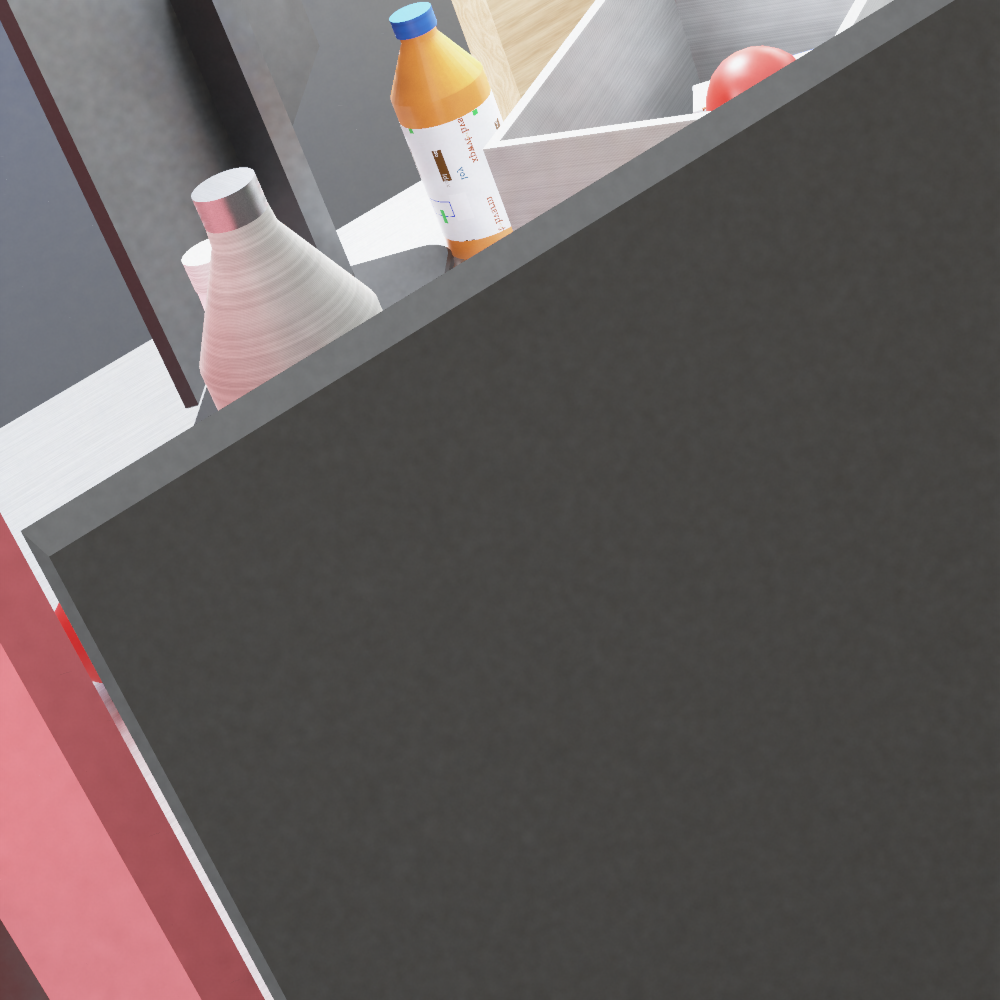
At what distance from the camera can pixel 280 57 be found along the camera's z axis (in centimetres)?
159.6

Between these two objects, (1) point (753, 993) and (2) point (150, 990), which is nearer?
(1) point (753, 993)

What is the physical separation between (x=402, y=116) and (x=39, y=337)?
201.6cm

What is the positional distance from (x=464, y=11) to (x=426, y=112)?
146.0 cm

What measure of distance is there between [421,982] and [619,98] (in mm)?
902

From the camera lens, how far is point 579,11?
9.688 ft

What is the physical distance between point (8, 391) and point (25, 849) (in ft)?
7.467

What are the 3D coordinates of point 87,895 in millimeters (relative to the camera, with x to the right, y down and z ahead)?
(-178, 171, 978)

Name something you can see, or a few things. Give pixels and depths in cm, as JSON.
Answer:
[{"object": "bottle", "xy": [448, 130], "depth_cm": 154.1}]

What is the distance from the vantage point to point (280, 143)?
4.760 ft

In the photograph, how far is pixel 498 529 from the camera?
612mm

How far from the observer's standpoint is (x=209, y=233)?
1.001 meters

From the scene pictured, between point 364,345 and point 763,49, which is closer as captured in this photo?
point 364,345

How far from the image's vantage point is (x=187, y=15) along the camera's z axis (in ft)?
4.562

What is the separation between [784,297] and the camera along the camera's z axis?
0.640 meters

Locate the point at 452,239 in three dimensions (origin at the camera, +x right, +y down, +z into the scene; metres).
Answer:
(-0.033, -0.184, 1.597)

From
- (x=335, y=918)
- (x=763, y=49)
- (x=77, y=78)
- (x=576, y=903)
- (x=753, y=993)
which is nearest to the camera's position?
(x=335, y=918)

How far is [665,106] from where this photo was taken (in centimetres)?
151.4
